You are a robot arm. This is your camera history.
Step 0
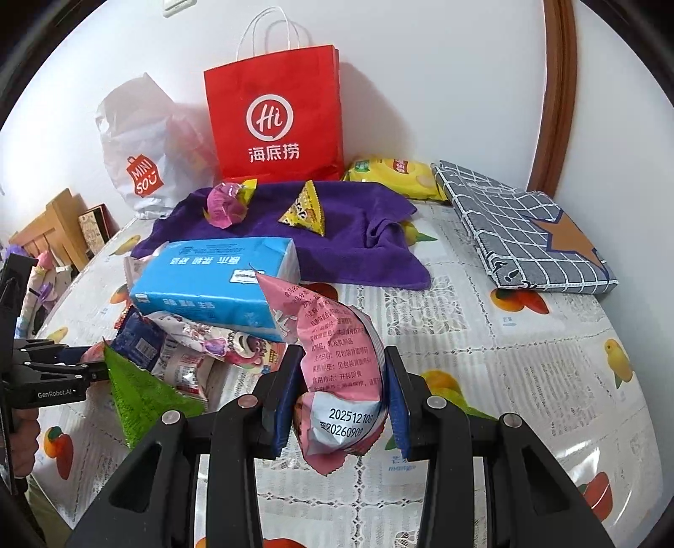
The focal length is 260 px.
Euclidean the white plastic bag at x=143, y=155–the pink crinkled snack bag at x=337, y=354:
52 cm
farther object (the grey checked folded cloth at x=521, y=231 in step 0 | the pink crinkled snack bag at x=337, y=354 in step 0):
The grey checked folded cloth
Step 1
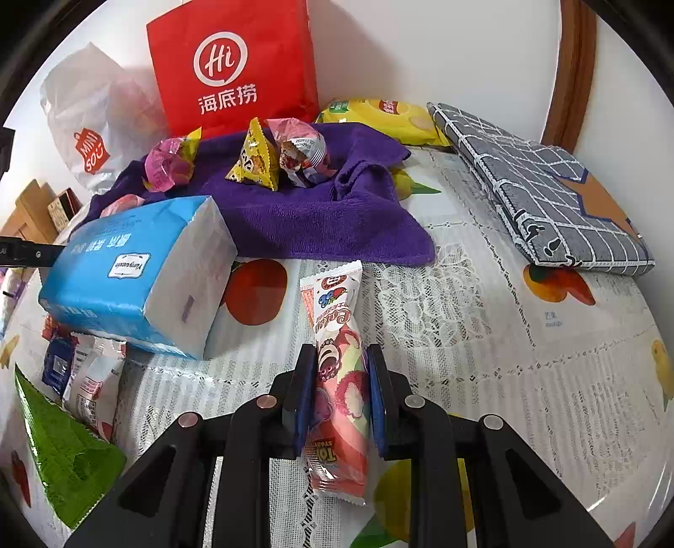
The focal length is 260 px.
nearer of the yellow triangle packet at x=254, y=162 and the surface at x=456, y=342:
The surface at x=456, y=342
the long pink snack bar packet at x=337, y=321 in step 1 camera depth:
12 cm
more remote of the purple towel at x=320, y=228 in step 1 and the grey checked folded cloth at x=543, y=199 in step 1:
The grey checked folded cloth
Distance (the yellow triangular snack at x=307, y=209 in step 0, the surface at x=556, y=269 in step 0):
33 cm
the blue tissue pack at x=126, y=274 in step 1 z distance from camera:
9 cm
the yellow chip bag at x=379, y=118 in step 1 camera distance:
30 cm
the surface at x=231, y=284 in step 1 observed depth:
16 cm
